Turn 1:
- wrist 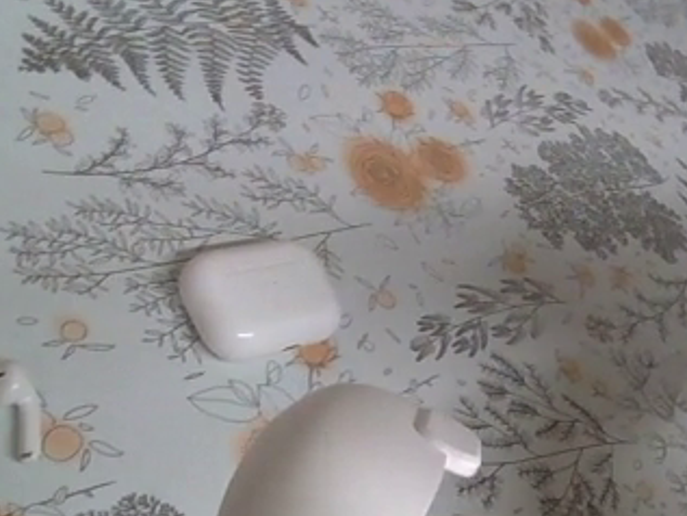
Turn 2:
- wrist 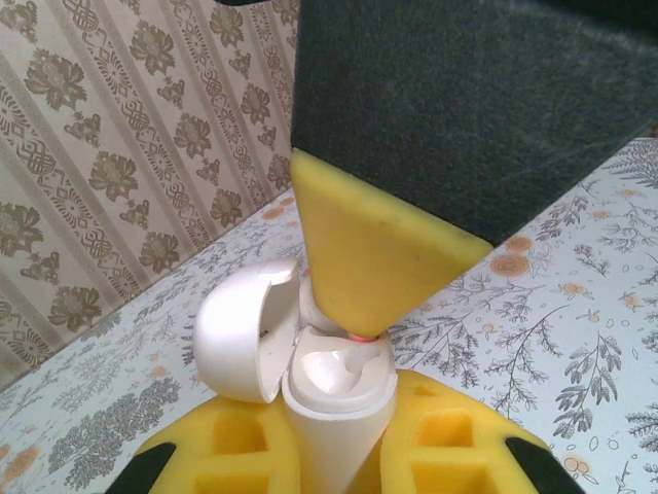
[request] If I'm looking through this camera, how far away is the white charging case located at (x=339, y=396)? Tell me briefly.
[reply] Looks like 6.4 cm.
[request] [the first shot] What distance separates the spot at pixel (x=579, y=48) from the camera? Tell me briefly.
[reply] The spot at pixel (x=579, y=48) sits about 60.5 cm away.
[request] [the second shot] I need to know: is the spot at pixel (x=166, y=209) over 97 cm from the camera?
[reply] No.
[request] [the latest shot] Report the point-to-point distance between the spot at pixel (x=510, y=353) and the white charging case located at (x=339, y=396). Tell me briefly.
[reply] About 32.8 cm.
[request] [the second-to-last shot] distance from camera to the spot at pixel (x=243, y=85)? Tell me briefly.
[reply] The camera is 41.6 cm from the spot at pixel (x=243, y=85).
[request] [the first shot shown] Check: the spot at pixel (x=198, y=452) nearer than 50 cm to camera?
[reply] Yes.
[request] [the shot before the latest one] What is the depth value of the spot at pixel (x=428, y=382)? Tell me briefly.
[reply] Estimated at 35.2 cm.
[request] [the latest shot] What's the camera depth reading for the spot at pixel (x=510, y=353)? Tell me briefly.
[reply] Estimated at 34.6 cm.
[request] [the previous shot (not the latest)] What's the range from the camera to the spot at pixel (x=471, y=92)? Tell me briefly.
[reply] 50.4 cm or so.
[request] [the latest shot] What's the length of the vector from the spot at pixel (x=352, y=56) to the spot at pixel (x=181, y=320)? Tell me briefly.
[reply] 51.4 cm
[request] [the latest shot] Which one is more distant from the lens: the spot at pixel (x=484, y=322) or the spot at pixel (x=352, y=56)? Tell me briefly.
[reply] The spot at pixel (x=484, y=322) is further away.
